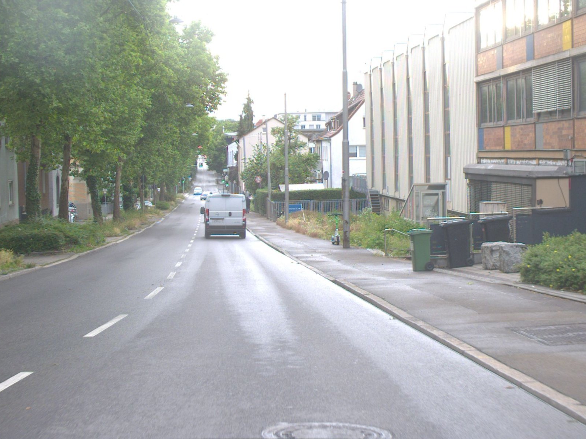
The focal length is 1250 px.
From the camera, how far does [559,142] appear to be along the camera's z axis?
4494cm

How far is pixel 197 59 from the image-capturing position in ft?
262

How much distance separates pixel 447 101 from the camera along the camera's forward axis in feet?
218

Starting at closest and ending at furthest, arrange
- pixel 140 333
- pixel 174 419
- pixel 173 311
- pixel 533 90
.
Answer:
1. pixel 174 419
2. pixel 140 333
3. pixel 173 311
4. pixel 533 90

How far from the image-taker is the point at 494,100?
56163 millimetres

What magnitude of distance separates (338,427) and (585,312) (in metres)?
8.01

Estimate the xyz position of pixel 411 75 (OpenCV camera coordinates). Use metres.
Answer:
(7.43, -9.02, 79.03)

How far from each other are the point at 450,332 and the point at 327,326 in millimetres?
1861

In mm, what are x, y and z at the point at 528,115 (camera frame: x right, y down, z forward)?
(9288, -4091, 49596)

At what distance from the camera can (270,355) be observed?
1247 centimetres

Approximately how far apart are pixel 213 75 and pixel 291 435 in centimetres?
7167

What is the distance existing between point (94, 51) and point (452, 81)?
31978 millimetres

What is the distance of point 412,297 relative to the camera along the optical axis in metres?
19.2

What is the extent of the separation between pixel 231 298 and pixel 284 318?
3.87 meters

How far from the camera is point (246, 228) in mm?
61727

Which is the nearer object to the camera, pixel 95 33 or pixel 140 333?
pixel 140 333

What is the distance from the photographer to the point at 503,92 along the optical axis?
174 ft

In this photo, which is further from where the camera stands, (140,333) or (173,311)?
(173,311)

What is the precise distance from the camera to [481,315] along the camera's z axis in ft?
52.0

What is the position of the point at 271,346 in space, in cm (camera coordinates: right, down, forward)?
(-22, 133, 1318)

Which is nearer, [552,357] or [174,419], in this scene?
[174,419]

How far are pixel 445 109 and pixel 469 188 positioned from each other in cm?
701

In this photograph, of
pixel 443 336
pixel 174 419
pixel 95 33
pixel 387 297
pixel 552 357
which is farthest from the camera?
pixel 95 33
